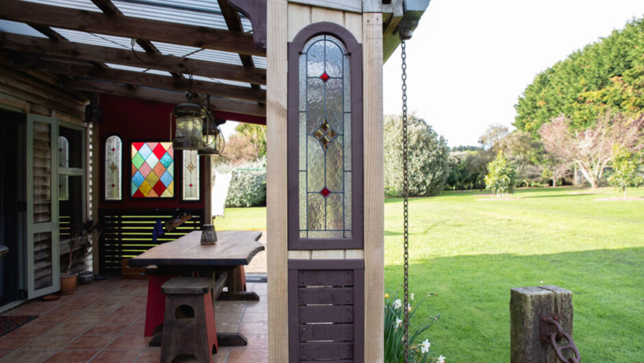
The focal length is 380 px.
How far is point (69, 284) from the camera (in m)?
4.45
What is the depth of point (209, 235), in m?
3.49
